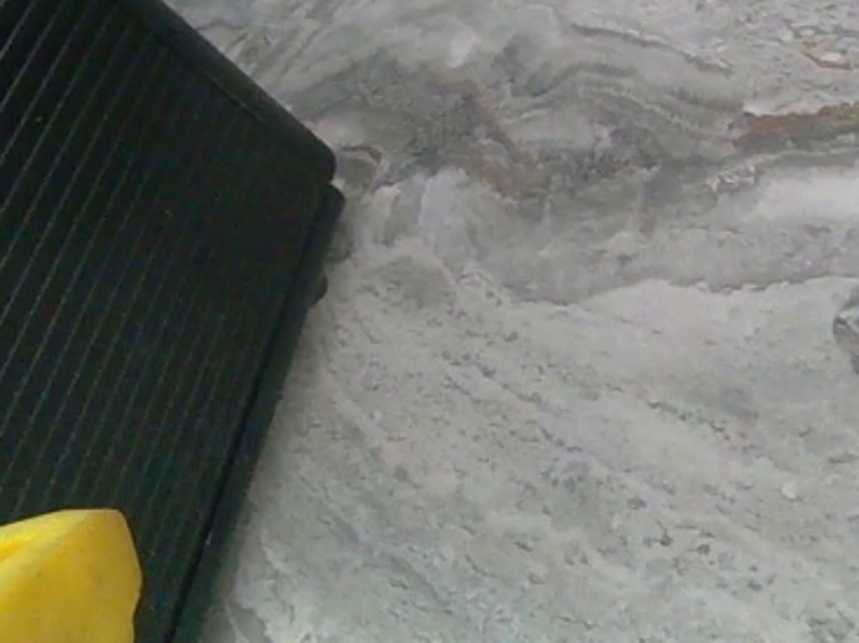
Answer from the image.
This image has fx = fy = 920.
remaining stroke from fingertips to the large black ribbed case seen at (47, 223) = 101 mm
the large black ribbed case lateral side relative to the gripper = left
